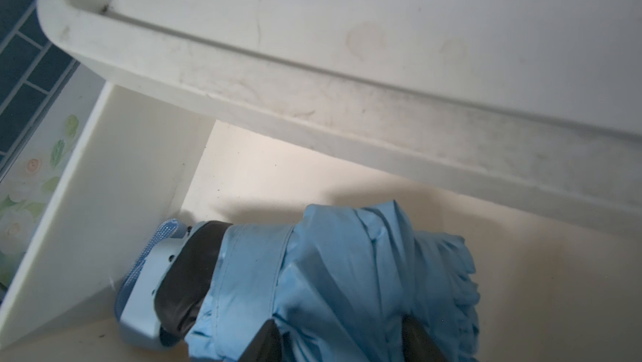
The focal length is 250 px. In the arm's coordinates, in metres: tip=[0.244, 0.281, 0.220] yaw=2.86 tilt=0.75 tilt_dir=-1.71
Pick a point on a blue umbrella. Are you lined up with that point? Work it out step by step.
Blue umbrella: at (339, 282)
Spot straight below the gripper: (334, 328)
Gap right in the image ≈ 0.003 m
Gap up in the image ≈ 0.016 m
Image right, in the arm's axes = (cos(yaw), sin(yaw)) = (cos(2.86), sin(2.86)) = (-0.961, 0.278)
Image up, in the arm's axes = (-sin(yaw), cos(yaw)) = (-0.278, -0.961)
Move = gap right × image right + gap up × image up = 0.003 × (-0.961, 0.278) + 0.016 × (-0.278, -0.961) = (-0.007, -0.015) m
Goal = tip + move = (0.244, 0.281) + (-0.007, -0.015) = (0.237, 0.266) m
Distance to move = √((-0.007)² + (-0.015)²) = 0.017 m
Lined up (within 0.02 m)? 0.017 < 0.02, so yes
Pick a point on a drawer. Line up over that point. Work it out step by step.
Drawer: at (93, 207)
Spot straight below the gripper: (334, 328)
Gap right in the image ≈ -0.117 m
Gap up in the image ≈ 0.046 m
Image right, in the arm's axes = (cos(yaw), sin(yaw)) = (cos(2.86), sin(2.86)) = (-0.961, 0.278)
Image up, in the arm's axes = (-sin(yaw), cos(yaw)) = (-0.278, -0.961)
Move = gap right × image right + gap up × image up = -0.117 × (-0.961, 0.278) + 0.046 × (-0.278, -0.961) = (0.100, -0.077) m
Goal = tip + move = (0.244, 0.281) + (0.100, -0.077) = (0.344, 0.204) m
Distance to move = √(0.100² + (-0.077)²) = 0.126 m
Lined up before the move (within 0.02 m)? 0.126 ≥ 0.02, so no
